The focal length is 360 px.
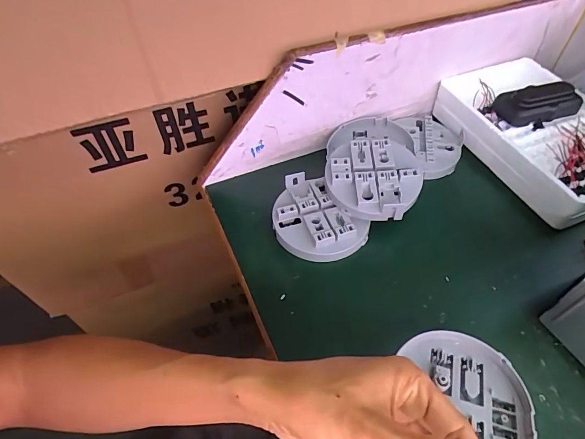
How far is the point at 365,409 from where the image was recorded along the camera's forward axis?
19.8 cm

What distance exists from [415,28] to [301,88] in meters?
0.15

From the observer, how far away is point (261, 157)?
1.430 ft

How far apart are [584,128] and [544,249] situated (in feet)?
0.55

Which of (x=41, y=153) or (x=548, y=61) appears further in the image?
(x=548, y=61)

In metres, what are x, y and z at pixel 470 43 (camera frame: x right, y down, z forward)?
(0.225, -0.222, 0.443)

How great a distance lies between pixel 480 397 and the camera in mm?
271

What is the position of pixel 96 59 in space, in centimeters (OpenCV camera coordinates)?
(-20.3, -16.6, 39.2)

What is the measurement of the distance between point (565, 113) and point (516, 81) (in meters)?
0.10

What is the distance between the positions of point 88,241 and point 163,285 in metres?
0.20

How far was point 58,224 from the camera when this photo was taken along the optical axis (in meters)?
0.50

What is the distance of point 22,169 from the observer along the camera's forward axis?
431mm

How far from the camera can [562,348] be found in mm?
300

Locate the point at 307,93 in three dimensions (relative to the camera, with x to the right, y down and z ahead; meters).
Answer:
(0.017, -0.137, 0.396)

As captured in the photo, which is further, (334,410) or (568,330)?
(568,330)

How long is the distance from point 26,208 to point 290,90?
358mm

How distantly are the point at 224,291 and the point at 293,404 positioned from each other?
61.4 cm

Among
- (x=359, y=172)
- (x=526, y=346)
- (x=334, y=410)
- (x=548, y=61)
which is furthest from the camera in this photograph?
(x=548, y=61)

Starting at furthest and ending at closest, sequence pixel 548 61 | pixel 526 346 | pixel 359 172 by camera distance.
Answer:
pixel 548 61 > pixel 359 172 > pixel 526 346

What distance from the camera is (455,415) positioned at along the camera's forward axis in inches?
7.77

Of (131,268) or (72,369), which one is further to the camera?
(131,268)

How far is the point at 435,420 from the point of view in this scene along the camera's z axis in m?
0.20

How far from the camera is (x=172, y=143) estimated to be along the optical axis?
0.46 metres
